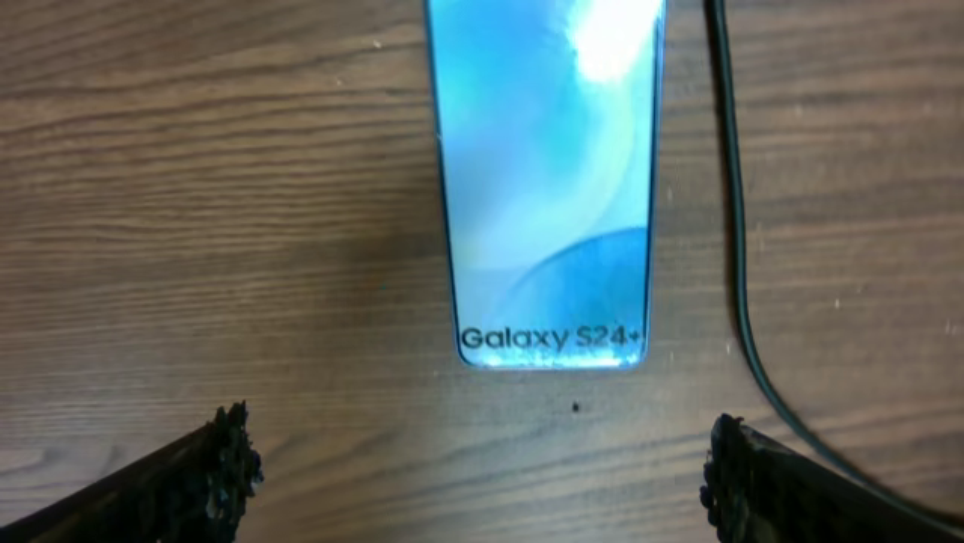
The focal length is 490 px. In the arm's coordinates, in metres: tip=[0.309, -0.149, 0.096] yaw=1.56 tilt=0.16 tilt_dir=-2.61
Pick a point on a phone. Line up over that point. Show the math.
Phone: pixel (547, 65)
Spot straight below the gripper: (501, 282)
Offset right in the image ≈ 0.013 m
Offset up in the image ≈ 0.076 m
Image right, in the arm's axes = (cos(yaw), sin(yaw)) = (cos(1.56), sin(1.56)) = (0.011, 1.000)
Image up, in the arm's axes = (-sin(yaw), cos(yaw)) = (-1.000, 0.011)
Move = offset right × image right + offset up × image up = 0.013 × (0.011, 1.000) + 0.076 × (-1.000, 0.011) = (-0.076, 0.014) m
Target = tip + move = (0.309, -0.149) + (-0.076, 0.014) = (0.233, -0.135) m
Distance to move = √((-0.076)² + 0.014²) = 0.077 m
Lined up before the move (within 0.02 m)? 0.077 ≥ 0.02, so no
